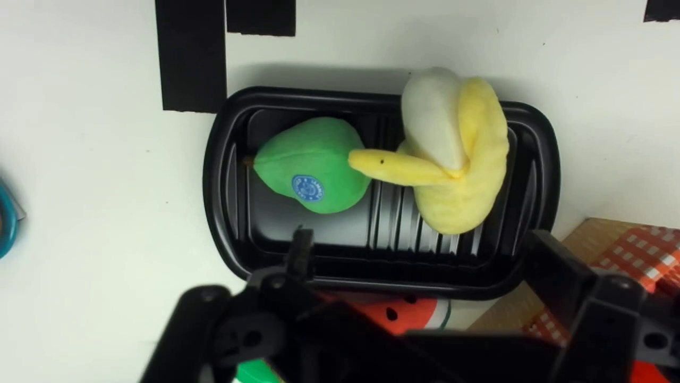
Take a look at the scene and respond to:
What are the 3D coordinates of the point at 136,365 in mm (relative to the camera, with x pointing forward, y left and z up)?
(378, 199, -168)

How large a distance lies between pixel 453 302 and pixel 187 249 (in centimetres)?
23.5

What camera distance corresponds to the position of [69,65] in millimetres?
295

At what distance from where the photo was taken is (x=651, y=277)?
0.219 meters

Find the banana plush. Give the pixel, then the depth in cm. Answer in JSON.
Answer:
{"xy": [459, 207], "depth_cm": 24.1}

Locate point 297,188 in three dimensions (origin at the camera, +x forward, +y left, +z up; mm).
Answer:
(258, 29, 3)

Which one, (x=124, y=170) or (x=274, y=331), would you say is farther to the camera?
(x=124, y=170)

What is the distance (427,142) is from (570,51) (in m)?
0.142

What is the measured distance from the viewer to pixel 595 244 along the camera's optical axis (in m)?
0.278

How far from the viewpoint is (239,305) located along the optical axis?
0.367ft

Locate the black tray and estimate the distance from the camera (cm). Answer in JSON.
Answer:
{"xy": [334, 236], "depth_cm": 32.5}

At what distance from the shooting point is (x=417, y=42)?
28.0 centimetres

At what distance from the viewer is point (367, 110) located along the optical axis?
0.271 metres

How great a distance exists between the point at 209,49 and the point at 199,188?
0.109 meters

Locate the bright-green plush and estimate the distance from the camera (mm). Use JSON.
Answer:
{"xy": [318, 165], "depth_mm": 246}

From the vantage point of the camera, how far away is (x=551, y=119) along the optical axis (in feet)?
0.957

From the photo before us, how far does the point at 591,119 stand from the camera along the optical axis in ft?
0.952

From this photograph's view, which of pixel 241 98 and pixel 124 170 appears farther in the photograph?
pixel 124 170

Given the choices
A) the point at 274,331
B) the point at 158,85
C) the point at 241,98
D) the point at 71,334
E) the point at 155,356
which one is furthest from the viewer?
the point at 71,334

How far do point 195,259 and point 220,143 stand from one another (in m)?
0.118
